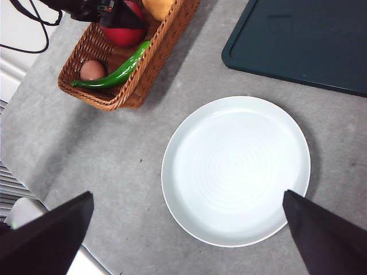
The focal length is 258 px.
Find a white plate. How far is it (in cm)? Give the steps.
Position in the image: (235, 169)
Edge pixels: (191, 235), (278, 107)
Span in the image = sqrt((278 - 191)^2 + (235 - 107)^2) = 155 px
Actual span ≈ 18.3 cm
Depth = focal length * actual span / span in the image = 258 * 18.3 / 155 = 30.5 cm
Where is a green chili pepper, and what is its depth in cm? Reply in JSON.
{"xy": [114, 75], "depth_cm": 44.8}
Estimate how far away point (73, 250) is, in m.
0.106
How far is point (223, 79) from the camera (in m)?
0.383
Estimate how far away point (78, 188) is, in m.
0.443
